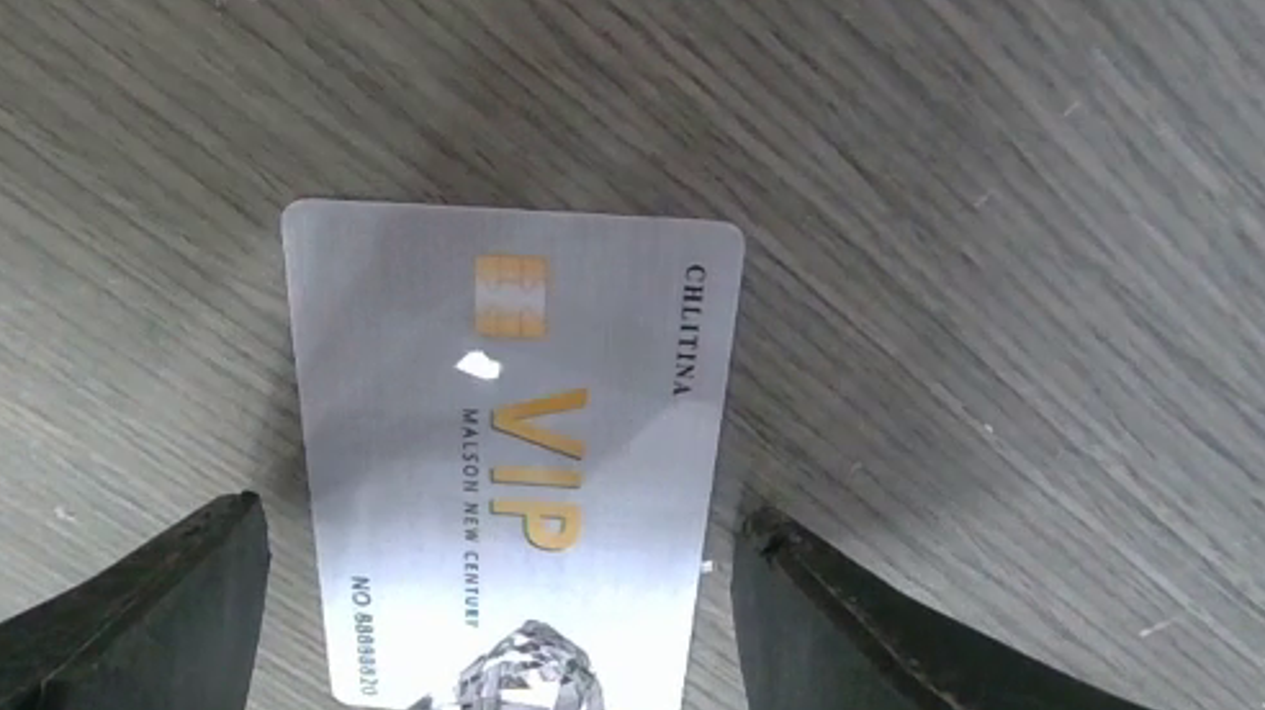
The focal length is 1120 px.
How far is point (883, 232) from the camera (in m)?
0.124
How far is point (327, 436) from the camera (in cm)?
14.7
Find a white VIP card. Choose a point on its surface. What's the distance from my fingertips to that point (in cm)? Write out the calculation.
Where the fingertips would meet: pixel (494, 527), depth ≈ 14.9 cm
White VIP card: pixel (510, 333), depth ≈ 13.6 cm
Ahead = object depth - fingertip depth = 13.6 - 14.9 = -1.3 cm
Right of the fingertips ≈ 0.2 cm
Down from the fingertips ≈ -2.5 cm
Distance = √(ahead² + right² + down²) = √((-1.3)² + 0.2² + (-2.5)²) = 2.8 cm
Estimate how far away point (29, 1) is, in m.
0.119
